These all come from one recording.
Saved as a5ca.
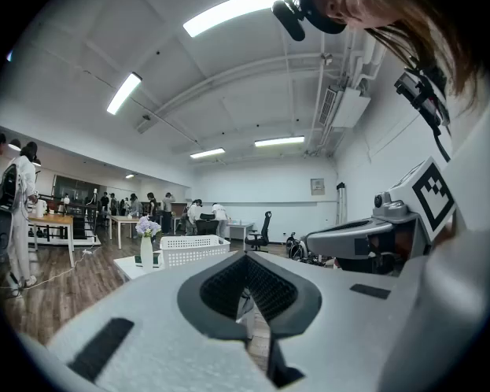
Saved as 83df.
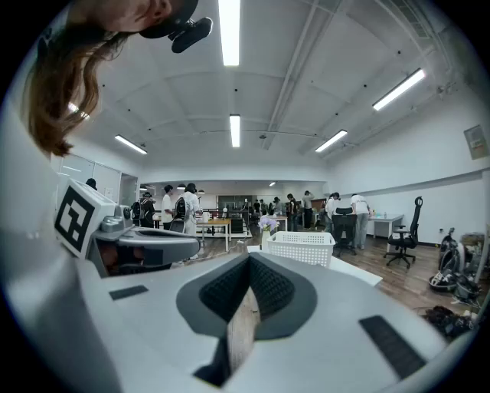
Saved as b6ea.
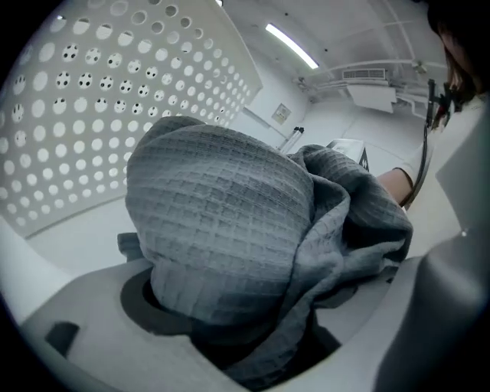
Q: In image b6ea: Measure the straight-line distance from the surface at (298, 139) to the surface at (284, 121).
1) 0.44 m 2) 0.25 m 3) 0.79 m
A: 3
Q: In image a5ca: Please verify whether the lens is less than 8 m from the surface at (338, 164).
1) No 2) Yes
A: 2
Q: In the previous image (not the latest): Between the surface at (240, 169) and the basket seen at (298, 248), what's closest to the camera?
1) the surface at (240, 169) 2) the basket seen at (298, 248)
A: 2
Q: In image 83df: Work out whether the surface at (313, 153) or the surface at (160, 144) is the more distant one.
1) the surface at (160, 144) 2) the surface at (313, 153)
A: 2
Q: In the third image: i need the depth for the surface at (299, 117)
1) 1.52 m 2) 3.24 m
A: 2
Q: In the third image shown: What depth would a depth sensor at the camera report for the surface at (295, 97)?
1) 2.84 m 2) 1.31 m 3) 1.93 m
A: 1
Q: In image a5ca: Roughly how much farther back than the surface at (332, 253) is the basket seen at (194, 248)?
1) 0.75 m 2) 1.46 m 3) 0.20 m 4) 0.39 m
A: 4
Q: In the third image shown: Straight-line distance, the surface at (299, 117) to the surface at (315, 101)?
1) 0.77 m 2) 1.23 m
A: 1
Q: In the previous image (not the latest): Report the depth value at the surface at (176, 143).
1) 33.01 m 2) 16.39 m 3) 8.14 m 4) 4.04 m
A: 4
